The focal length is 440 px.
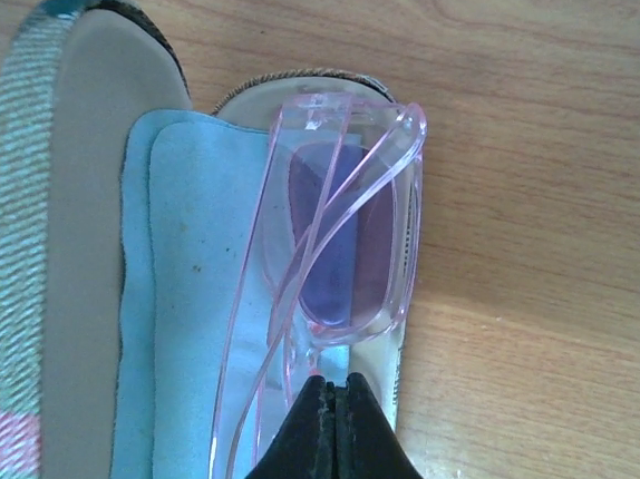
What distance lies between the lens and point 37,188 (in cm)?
6.1

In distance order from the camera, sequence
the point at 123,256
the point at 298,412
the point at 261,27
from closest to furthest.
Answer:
the point at 298,412, the point at 123,256, the point at 261,27

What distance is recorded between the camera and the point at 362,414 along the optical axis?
0.239ft

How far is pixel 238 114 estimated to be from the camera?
4.94 inches

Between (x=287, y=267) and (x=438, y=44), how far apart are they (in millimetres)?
75

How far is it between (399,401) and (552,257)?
0.06m

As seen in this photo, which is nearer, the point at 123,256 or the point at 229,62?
the point at 123,256

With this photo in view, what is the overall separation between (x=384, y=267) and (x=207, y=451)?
0.07 m

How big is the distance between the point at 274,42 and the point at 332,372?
0.10 m

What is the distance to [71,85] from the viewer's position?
7.2 centimetres

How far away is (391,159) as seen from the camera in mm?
121

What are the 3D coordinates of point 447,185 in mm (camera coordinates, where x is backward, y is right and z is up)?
(-122, 36, 15)

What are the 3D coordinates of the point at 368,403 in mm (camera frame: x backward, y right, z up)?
(-77, 9, -29)

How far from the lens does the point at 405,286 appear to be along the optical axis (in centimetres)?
12.4

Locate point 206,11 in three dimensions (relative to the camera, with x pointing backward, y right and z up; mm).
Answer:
(-139, -36, 73)

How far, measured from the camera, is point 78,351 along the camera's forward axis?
8.5 centimetres

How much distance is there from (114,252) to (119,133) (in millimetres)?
28

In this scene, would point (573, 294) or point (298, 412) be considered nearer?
point (298, 412)

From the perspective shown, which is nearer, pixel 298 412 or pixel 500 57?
pixel 298 412

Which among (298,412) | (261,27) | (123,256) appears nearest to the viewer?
(298,412)

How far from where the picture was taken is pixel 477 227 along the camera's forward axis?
121 mm

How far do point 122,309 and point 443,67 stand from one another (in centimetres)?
10.7

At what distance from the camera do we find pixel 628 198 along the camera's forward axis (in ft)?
0.36
